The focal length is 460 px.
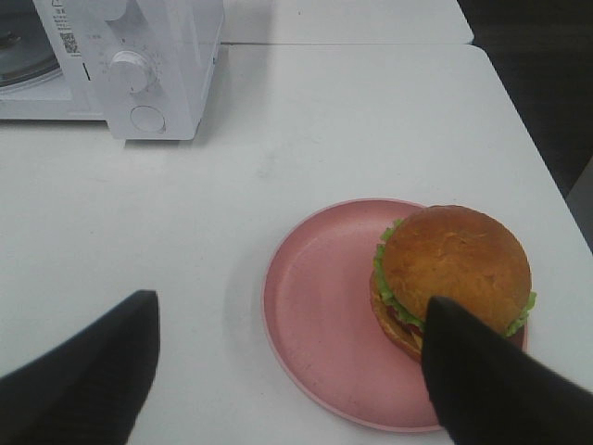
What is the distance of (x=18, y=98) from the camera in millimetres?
491

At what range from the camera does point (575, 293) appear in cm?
40.5

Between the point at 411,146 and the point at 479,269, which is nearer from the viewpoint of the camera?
the point at 479,269

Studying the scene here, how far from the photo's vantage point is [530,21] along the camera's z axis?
203.1 cm

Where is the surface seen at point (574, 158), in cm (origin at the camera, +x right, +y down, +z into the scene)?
(87.4, -14.9, 146.9)

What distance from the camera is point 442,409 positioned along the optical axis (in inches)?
4.31

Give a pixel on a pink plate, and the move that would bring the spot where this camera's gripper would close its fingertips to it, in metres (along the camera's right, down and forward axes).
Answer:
[319,315], offset (0.019, 0.061, 0.266)

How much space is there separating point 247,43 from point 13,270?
0.446m

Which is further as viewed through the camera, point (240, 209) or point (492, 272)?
point (240, 209)

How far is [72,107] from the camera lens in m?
0.497

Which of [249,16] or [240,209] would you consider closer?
[240,209]

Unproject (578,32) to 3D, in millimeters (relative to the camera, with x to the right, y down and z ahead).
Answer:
(1187, -726, 1966)

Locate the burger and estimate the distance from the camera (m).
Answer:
(451,263), 0.308 m

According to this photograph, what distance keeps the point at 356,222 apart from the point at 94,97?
301 mm

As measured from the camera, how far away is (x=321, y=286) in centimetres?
40.4

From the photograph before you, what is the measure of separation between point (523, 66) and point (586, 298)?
5.433ft

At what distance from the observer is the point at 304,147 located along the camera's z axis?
537mm

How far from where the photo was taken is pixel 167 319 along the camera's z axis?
392 mm

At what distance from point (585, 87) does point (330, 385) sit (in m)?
1.799
